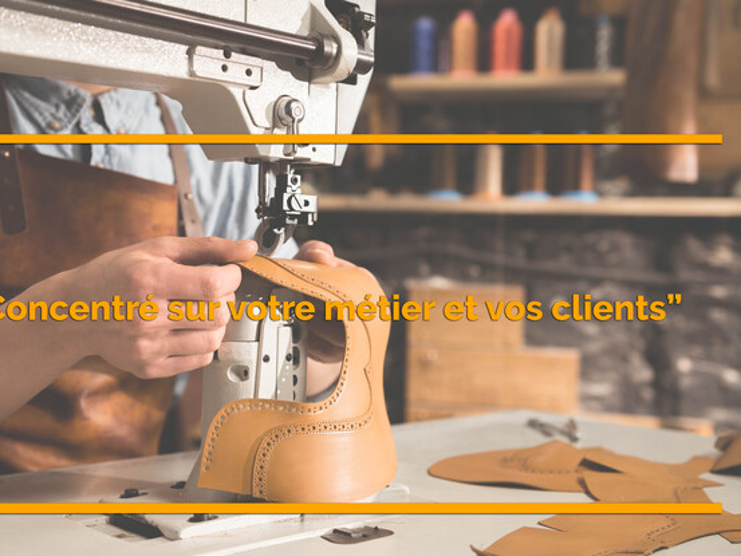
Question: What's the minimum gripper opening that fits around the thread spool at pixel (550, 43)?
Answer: 0.07m

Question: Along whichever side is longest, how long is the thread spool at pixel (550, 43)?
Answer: 0.16m

